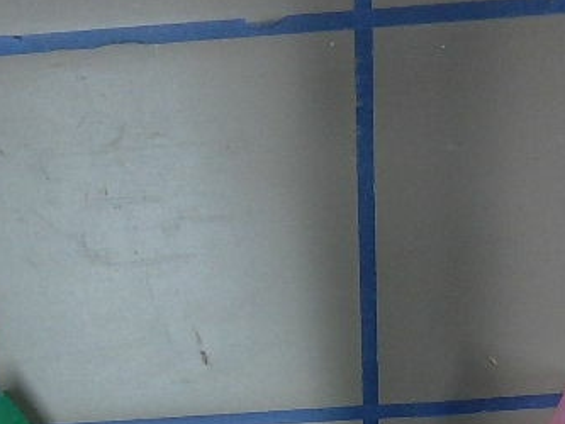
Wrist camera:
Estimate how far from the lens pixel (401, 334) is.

It's about 479 millimeters away.

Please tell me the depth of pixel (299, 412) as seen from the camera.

I'd estimate 489 millimeters.

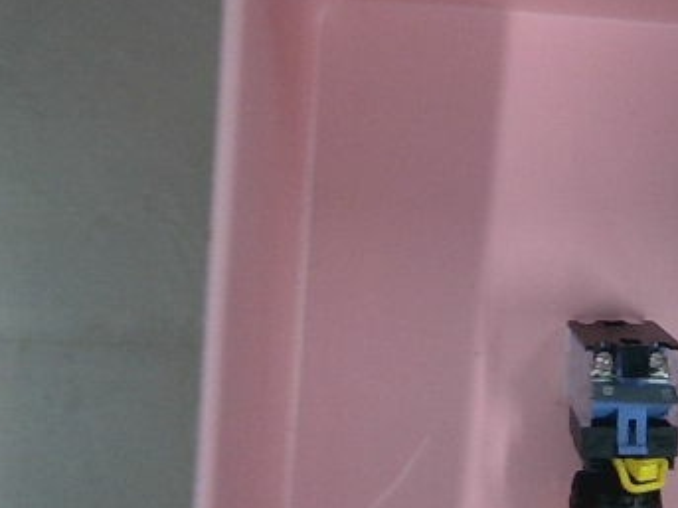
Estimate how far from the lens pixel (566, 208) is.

It's about 291 millimeters away.

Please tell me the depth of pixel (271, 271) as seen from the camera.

I'd estimate 256 millimeters.

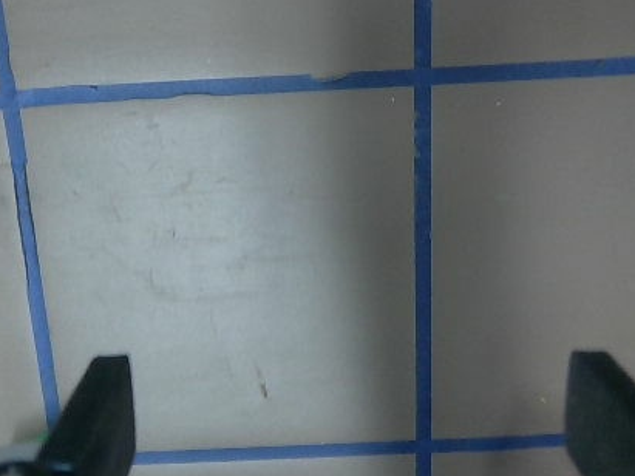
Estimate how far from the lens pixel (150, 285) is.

It's about 440 millimeters away.

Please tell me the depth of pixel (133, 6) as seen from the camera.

I'd estimate 389 millimeters.

